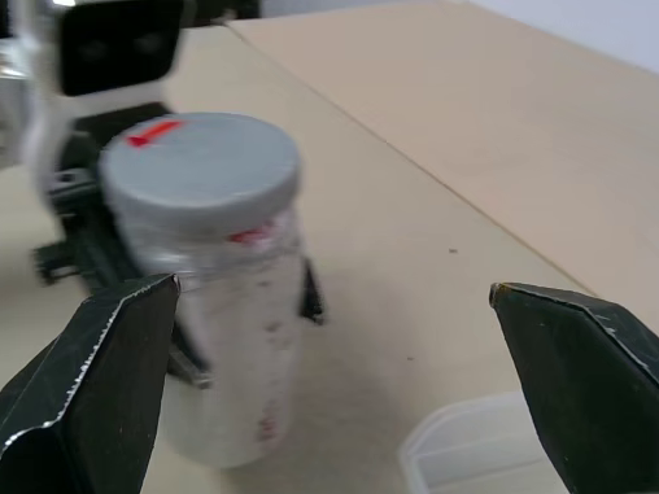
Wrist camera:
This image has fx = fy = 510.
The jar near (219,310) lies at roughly 134 millimeters from the camera.
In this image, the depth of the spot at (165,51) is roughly 158 millimeters.
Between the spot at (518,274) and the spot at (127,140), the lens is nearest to the spot at (127,140).
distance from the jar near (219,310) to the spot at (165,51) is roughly 85 millimeters
